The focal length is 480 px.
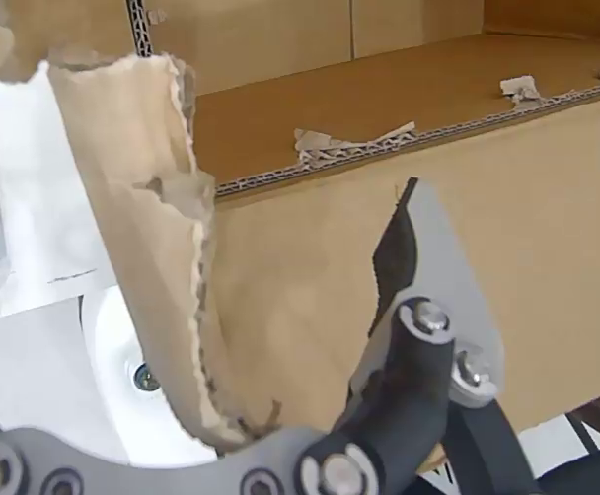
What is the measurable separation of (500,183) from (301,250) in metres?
0.087

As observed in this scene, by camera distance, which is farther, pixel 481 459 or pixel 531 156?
pixel 531 156

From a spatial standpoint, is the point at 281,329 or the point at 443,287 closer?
the point at 443,287

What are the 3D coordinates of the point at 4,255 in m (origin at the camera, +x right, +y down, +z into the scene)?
(-0.203, 0.011, 0.299)

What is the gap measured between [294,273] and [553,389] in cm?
12.4

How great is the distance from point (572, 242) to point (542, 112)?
0.055 m

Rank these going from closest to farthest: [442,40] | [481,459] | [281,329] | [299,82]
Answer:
[481,459], [281,329], [299,82], [442,40]

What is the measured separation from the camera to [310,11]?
1.054 ft

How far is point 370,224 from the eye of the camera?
0.187 metres

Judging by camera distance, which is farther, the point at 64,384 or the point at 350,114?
the point at 64,384

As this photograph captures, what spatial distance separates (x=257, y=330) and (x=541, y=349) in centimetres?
12.0

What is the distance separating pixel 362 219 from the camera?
0.609 ft

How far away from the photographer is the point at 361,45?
35.1 centimetres

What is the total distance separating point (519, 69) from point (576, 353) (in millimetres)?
148

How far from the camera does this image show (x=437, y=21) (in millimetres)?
370

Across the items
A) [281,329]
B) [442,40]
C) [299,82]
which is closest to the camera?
[281,329]

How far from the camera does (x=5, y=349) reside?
96.4cm

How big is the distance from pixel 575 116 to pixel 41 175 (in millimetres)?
292

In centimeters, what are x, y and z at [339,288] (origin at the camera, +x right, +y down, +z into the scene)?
(1.4, 1.4, 18.8)

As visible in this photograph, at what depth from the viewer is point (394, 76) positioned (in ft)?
0.968

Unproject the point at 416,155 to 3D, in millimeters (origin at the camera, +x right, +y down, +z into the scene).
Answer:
(44, -35, 192)

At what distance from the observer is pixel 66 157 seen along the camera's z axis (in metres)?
0.291

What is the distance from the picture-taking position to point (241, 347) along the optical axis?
0.589 ft
